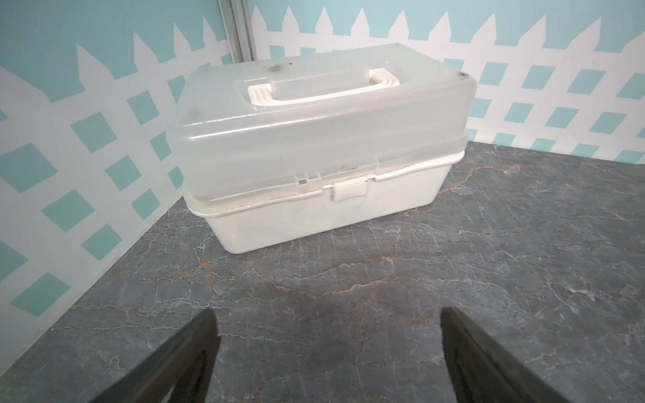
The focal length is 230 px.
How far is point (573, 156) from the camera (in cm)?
34.1
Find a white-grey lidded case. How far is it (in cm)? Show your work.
Location: (314, 140)
Edges: (181, 171), (475, 94)
Span in the image = sqrt((475 - 181)**2 + (171 - 94)**2) = 304 px
Physical span ~ 23.7 cm
Distance from the camera = focal length * physical span / span in the image = 230 * 23.7 / 304 = 17.9 cm
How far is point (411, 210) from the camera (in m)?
0.267
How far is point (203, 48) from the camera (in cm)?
34.8
